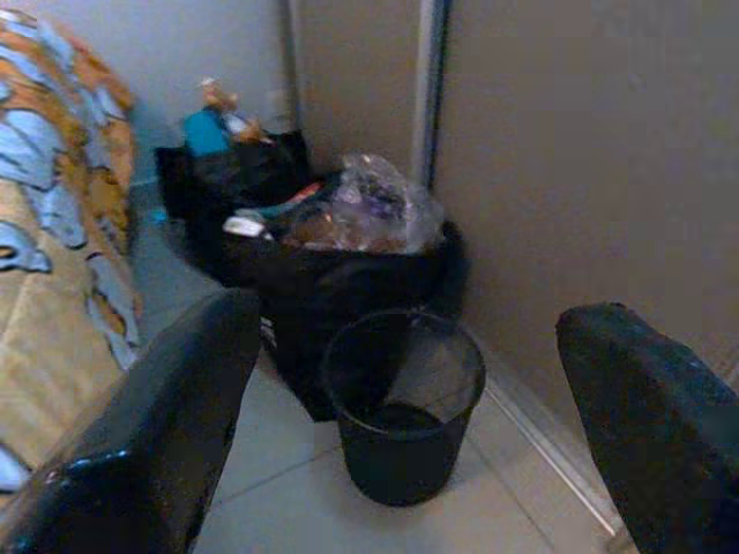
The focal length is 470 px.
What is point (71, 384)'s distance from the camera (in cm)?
36.4

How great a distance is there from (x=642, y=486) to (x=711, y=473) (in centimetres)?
1.4

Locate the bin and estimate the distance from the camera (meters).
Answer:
[403, 398], 0.926 meters

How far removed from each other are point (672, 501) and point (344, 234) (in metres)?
0.82

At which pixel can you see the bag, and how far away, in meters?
(346, 248), 0.848 meters

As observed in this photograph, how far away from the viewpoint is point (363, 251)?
32.44 inches

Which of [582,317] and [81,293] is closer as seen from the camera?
[582,317]

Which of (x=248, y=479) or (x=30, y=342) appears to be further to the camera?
(x=248, y=479)

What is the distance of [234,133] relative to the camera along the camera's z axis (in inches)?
49.26

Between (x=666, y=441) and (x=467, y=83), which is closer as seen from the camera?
(x=666, y=441)

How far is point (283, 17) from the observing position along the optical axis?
1345 mm

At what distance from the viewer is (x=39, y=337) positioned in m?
0.36

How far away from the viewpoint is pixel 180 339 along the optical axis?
7.6 cm

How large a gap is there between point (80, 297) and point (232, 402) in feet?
1.59

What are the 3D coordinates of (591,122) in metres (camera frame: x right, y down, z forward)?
(0.278, -0.198, 0.604)

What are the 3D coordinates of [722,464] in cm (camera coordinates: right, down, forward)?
(4.5, 2.5, 6.2)

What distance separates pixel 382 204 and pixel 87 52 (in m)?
0.94

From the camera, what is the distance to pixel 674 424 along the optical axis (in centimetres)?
6.7

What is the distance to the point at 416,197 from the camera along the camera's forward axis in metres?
0.86
